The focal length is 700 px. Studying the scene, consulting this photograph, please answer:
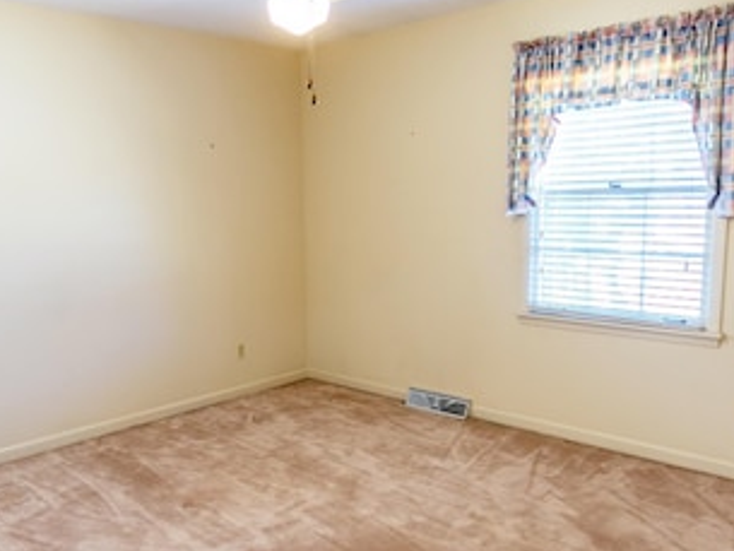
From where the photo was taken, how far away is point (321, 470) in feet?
11.8

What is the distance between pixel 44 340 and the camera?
12.4 feet

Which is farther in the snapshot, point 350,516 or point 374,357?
point 374,357

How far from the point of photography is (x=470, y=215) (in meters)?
4.34

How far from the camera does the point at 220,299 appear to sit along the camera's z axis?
4.71m

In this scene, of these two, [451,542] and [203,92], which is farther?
[203,92]

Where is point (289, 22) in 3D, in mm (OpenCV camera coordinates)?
(-265, -831, 2345)

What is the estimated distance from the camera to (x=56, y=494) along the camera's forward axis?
3228mm

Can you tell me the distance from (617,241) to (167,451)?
8.80 ft

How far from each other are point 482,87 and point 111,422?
9.72 ft

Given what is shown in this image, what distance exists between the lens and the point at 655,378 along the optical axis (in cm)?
377

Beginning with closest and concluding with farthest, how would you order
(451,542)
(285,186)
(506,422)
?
1. (451,542)
2. (506,422)
3. (285,186)

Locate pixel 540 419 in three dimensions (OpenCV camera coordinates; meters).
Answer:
(0.99, 0.85, 4.19)

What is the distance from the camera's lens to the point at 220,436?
408 cm

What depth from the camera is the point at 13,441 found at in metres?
3.65

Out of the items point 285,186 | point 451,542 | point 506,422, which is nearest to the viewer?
point 451,542

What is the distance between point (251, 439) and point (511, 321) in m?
1.68

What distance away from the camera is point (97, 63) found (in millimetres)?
3918

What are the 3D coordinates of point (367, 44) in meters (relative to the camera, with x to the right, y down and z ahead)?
(-0.02, -1.51, 4.70)

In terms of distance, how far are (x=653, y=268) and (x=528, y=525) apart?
1504 mm

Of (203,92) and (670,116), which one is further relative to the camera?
(203,92)

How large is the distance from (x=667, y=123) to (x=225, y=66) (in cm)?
267

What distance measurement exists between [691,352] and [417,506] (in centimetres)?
159
